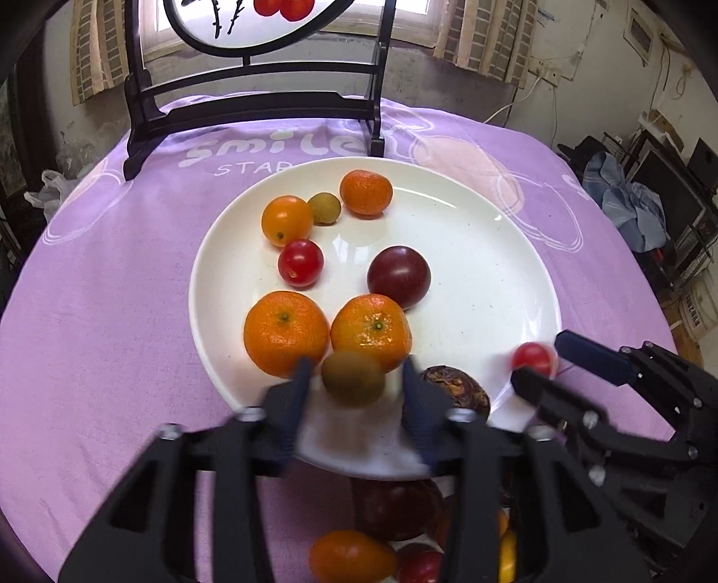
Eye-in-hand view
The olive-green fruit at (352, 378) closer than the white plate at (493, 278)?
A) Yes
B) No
A) Yes

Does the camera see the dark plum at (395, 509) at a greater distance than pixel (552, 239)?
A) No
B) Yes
A) No

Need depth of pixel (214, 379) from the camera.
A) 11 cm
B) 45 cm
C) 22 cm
A) 11 cm

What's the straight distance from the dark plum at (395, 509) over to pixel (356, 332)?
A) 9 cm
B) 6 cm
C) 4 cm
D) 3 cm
A) 9 cm

